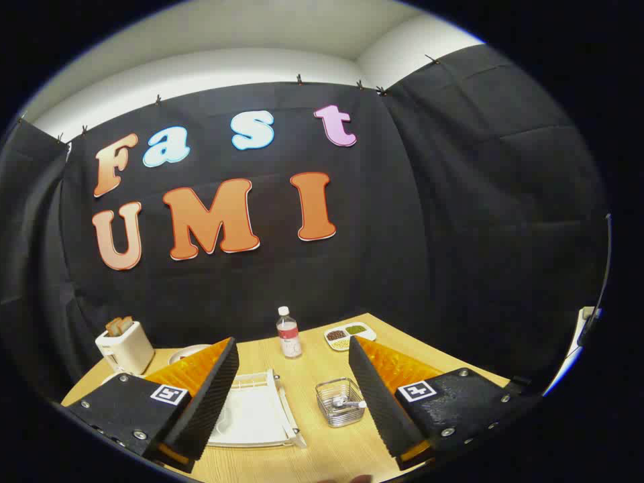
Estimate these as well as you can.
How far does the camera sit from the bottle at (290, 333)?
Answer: About 54.0 cm
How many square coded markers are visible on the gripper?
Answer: Two markers
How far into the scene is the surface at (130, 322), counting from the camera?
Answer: About 45.0 cm
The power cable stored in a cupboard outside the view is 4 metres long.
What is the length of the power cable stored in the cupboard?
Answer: The power cable is 4 metres long.
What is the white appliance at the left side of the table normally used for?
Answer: Toasting bread
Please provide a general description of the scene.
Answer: A two-jawed gripper with black and orange fingers extends over a light wooden table holding several household items, including a bottle, a wire basket and a toaster. Black fabric hangs behind and beside the table, and large colourful letters are displayed on it. The view is circular and strongly curved, with dark corners.
